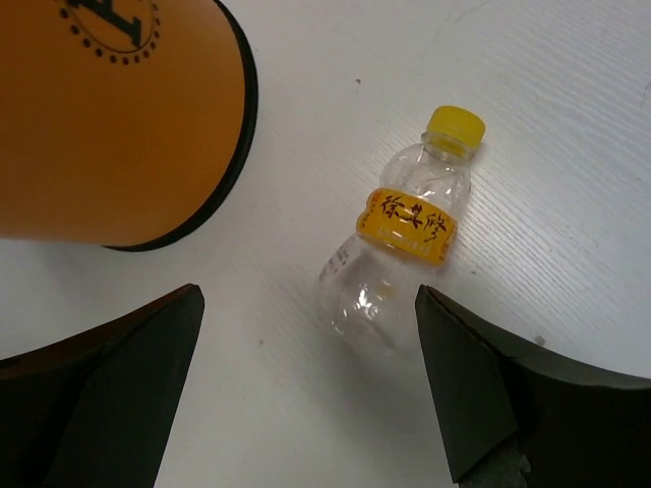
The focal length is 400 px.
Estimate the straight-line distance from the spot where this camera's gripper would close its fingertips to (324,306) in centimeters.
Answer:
13.5

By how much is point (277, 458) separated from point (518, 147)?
0.270 meters

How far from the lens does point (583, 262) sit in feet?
0.759

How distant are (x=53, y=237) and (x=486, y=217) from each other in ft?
0.891

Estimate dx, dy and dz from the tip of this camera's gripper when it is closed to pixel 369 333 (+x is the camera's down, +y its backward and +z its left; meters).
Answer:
(0.041, -0.123, -0.036)

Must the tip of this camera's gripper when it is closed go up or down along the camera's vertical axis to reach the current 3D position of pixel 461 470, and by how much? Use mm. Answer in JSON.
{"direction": "down", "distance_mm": 41}

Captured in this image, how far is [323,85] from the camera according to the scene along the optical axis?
28.7 cm

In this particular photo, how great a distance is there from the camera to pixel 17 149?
175 millimetres

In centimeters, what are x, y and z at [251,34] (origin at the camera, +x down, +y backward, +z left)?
(-16.8, -30.8, 5.8)

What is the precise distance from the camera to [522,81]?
0.803 feet

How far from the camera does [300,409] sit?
0.940 feet

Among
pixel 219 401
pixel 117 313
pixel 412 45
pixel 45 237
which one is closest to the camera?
pixel 45 237

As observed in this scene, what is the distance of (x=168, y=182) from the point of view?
0.851ft

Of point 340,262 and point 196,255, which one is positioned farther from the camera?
point 196,255

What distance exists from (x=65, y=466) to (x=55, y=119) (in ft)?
0.533

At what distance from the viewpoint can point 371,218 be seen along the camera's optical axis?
22.2cm

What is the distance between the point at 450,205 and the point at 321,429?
0.178m

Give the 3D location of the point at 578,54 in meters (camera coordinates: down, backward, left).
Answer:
(-0.117, -0.235, -0.151)

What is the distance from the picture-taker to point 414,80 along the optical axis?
266mm

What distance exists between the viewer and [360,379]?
0.273 m

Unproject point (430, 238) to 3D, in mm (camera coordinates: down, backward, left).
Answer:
(-6, -211, -56)

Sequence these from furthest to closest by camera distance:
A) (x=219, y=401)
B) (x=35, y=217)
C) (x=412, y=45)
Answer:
1. (x=219, y=401)
2. (x=412, y=45)
3. (x=35, y=217)

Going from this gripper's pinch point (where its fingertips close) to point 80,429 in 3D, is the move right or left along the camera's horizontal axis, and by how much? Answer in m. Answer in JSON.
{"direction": "left", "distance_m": 0.041}

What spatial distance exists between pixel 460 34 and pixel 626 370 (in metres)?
0.227

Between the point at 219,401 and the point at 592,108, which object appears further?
the point at 219,401

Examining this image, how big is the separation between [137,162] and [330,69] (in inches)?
5.85
